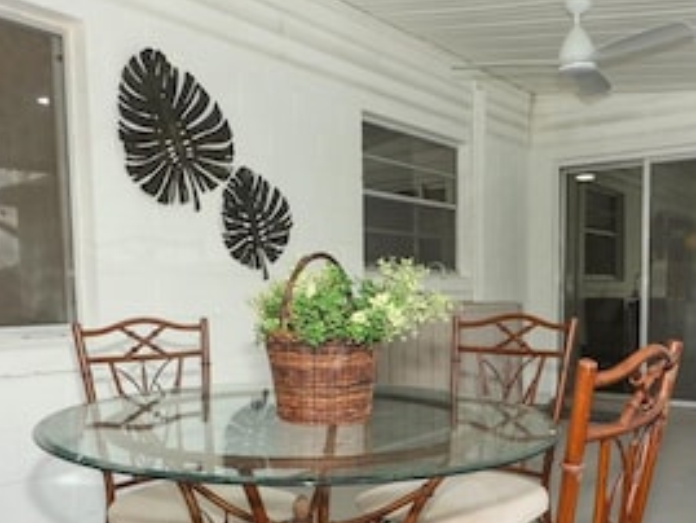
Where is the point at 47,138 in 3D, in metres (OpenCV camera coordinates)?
(-1.27, -0.50, 3.45)

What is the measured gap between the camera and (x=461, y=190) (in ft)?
20.2

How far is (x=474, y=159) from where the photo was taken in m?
6.15

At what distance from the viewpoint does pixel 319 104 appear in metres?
4.66

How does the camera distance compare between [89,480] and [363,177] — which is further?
[363,177]

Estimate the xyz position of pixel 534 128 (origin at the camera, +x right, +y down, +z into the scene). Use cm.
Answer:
(167, -116, 694)

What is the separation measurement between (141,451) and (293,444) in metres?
0.33

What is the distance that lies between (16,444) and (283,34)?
8.35 ft

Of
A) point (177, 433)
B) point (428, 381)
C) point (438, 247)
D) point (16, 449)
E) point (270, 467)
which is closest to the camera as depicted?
point (270, 467)

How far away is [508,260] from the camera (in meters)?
6.62

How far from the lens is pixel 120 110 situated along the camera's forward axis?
3544 millimetres

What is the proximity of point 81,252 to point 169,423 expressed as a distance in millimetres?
1651

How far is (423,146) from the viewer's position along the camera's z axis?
5823 millimetres

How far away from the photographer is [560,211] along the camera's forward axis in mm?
6867

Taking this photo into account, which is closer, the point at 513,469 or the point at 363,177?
the point at 513,469

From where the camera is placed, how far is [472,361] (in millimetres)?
5389

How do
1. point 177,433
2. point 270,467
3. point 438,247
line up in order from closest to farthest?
point 270,467 < point 177,433 < point 438,247

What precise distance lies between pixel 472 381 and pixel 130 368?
254 cm

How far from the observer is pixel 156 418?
2.07 meters

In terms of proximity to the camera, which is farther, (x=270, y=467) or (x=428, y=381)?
(x=428, y=381)

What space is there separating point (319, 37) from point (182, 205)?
1.49 metres

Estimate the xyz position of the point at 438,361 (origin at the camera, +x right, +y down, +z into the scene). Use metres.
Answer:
(0.60, 0.66, 4.95)

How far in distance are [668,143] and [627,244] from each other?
902mm
